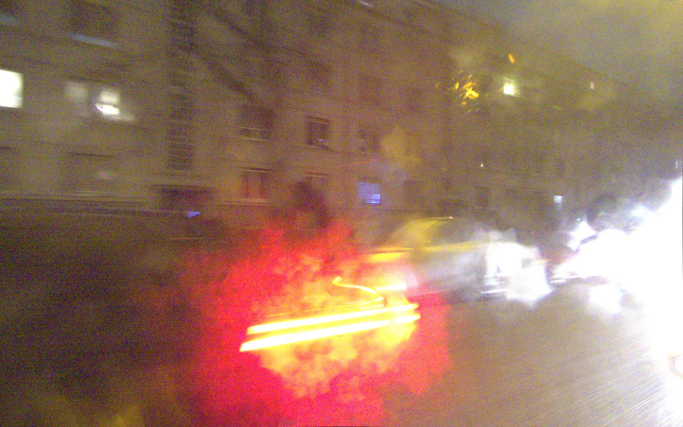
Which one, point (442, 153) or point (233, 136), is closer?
point (233, 136)

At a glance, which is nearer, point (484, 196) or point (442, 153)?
point (442, 153)

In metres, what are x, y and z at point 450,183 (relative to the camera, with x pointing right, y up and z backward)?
(7.79, 2.26, -25.58)

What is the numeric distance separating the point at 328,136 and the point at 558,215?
1662 cm

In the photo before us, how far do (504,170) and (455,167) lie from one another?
5347mm

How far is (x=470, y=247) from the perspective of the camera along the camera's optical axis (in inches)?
264

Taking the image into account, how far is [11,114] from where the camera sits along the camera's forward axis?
1313cm

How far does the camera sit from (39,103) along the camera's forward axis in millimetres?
13517

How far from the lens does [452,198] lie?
25.6 metres

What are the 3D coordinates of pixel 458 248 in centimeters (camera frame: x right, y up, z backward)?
(212, -58, -647)

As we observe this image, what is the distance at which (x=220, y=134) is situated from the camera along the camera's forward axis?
17.0 m

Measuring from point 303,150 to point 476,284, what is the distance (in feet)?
46.5

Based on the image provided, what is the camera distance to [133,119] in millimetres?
15111

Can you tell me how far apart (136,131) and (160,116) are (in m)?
1.23

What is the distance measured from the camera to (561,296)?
6669mm

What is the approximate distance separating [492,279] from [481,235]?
0.86m

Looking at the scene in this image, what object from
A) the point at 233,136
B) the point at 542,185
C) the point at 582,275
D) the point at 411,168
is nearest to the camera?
the point at 582,275

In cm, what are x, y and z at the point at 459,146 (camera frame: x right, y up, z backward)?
(848, 494, -2568)

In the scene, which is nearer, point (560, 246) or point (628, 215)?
point (560, 246)

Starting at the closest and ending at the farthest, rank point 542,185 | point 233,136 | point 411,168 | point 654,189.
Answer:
point 233,136 → point 411,168 → point 542,185 → point 654,189

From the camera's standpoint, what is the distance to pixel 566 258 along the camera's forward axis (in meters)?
8.78

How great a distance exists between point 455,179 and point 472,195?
6.45 feet

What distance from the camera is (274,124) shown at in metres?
9.66
